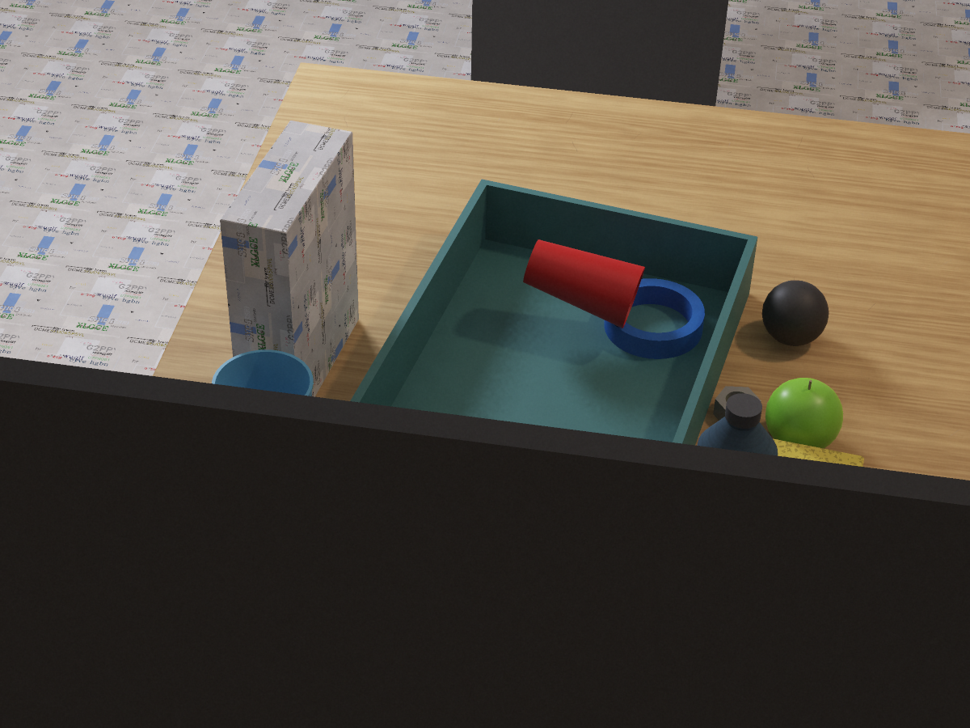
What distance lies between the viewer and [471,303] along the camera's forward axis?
1.843 meters

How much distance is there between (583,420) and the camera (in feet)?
5.612

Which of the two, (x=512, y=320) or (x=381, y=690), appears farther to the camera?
(x=512, y=320)

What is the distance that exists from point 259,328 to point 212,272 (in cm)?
26.6

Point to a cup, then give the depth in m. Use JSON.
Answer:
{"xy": [585, 280], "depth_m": 1.744}

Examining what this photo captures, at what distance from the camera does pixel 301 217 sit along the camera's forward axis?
1.583 metres

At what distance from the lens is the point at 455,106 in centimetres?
213.5

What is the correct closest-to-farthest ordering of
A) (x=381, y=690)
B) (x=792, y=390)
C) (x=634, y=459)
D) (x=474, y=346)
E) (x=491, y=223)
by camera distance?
(x=634, y=459) < (x=381, y=690) < (x=792, y=390) < (x=474, y=346) < (x=491, y=223)

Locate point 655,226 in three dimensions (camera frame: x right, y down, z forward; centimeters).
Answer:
(17.8, -14.3, 184.4)

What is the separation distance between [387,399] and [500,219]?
0.978 feet

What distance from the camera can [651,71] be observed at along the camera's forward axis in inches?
131.35

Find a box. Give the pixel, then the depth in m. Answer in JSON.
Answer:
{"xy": [295, 250], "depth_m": 1.584}

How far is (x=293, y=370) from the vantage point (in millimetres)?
1624

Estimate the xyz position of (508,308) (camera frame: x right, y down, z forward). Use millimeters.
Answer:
(24, -58, 1838)

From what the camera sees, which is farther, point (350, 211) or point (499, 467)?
point (350, 211)

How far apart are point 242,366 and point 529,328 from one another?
33.2 cm

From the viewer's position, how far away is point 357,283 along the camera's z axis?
1794 millimetres

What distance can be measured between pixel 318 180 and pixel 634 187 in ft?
1.692

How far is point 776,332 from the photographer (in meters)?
1.779
